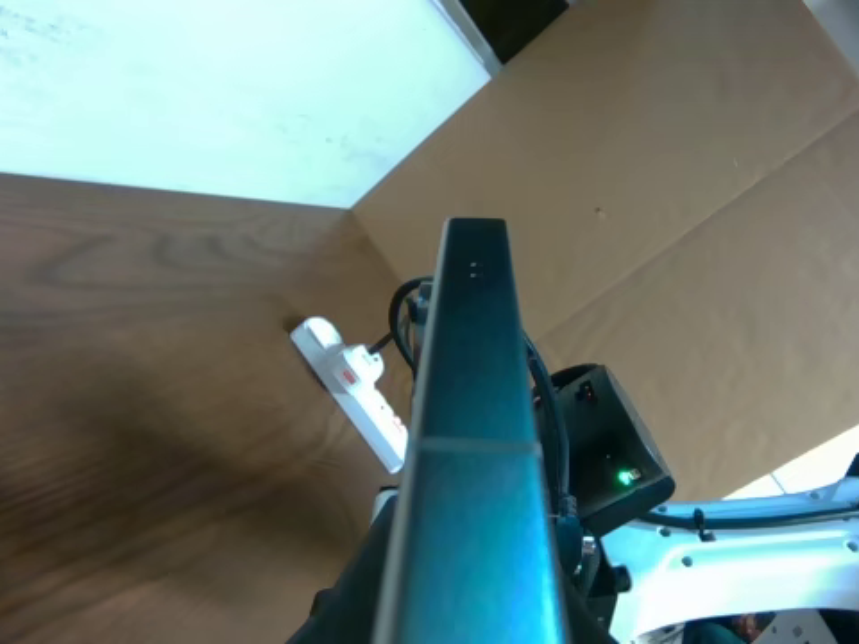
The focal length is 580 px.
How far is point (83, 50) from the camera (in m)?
0.432
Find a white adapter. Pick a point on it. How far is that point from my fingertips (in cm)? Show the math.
Where the fingertips would meet: pixel (453, 528), depth: about 9.5 cm
White adapter: pixel (344, 365), depth: about 66.0 cm
Ahead = object depth - fingertip depth = 66.0 - 9.5 = 56.5 cm
Right of the fingertips: about -13.0 cm
Down from the fingertips: about 1.5 cm
Distance = sqrt(ahead^2 + right^2 + down^2) = sqrt(56.5^2 + (-13.0)^2 + 1.5^2) = 58.0 cm
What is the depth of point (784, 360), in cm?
92.3
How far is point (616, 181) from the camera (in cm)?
95.1
